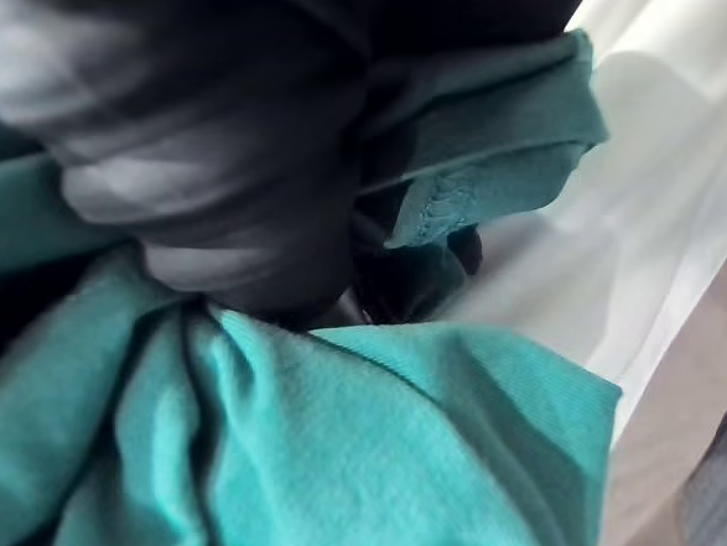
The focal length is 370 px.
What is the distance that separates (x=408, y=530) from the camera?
0.05 metres

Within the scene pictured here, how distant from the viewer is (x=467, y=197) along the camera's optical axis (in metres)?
0.08

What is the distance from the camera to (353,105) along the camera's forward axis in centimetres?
5.2

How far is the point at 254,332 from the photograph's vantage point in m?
0.06

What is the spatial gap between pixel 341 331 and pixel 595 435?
45 millimetres

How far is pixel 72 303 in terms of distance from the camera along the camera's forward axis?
0.06 m

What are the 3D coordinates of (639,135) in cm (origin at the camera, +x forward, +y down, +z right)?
(13.3, -4.6, 9.2)

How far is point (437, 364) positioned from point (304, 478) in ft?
0.09

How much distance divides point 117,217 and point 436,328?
52 millimetres

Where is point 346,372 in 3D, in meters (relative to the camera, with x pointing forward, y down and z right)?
(0.061, 0.016, -0.003)

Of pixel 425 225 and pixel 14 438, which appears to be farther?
pixel 425 225

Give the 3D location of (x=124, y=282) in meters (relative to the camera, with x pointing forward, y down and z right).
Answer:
(0.059, 0.002, -0.039)

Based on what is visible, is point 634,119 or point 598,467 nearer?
point 598,467

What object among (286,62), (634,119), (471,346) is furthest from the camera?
(634,119)

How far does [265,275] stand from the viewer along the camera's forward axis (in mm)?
61

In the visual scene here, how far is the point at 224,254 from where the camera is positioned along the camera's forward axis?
0.187 feet

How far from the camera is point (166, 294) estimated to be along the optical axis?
0.202ft

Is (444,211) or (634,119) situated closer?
(444,211)

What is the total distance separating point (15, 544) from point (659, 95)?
0.648ft

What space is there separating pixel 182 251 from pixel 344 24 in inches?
1.50

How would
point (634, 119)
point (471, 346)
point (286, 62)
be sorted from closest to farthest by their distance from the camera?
1. point (286, 62)
2. point (471, 346)
3. point (634, 119)

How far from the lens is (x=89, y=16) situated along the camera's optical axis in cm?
3.3

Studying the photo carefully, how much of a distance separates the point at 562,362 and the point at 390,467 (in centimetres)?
3.6
